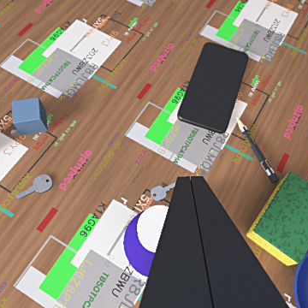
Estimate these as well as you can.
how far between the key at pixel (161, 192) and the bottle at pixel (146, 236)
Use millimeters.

~199 mm

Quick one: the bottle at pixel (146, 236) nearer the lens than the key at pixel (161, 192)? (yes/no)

Yes

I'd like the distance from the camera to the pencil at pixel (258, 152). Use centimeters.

Looks like 42.8 cm.

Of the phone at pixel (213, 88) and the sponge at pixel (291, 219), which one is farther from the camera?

The more distant is the phone.

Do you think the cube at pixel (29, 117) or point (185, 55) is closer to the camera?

Looks like the cube at pixel (29, 117).

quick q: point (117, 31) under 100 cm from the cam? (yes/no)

Yes

